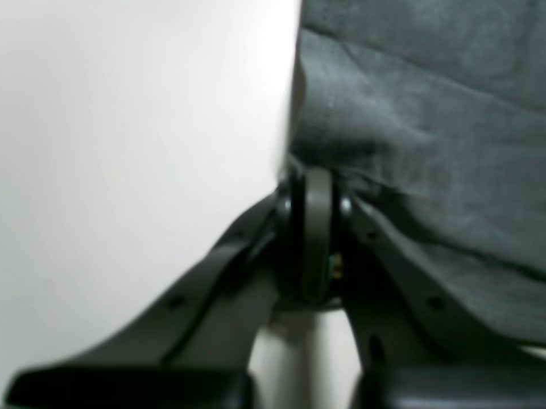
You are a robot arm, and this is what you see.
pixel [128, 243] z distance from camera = 11.6 cm
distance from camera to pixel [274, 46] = 11.5 cm
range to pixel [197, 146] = 11.5 cm
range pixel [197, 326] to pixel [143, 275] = 6.5 cm
